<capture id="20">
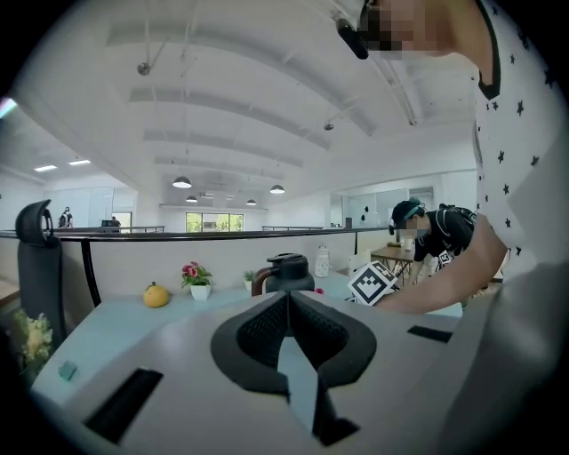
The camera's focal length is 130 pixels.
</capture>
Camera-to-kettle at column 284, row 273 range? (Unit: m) 0.32 m.
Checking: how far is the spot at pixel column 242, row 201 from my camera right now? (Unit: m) 5.87 m.
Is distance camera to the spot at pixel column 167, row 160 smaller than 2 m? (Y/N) N.
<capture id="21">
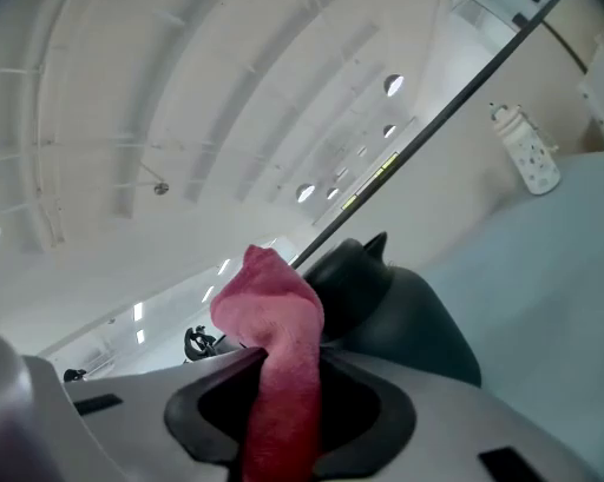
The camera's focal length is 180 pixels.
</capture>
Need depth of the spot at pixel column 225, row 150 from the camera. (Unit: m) 3.22 m.
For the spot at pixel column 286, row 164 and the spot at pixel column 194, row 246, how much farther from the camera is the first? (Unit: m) 1.88 m.
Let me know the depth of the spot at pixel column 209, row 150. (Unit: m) 2.85 m.
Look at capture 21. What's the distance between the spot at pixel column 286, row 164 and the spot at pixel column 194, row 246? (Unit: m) 3.31 m.
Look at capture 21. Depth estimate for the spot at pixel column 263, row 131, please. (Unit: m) 3.60 m.
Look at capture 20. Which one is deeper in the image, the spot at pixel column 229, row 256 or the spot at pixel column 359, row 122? The spot at pixel column 359, row 122.
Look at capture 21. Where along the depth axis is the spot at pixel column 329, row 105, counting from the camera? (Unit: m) 4.03 m.
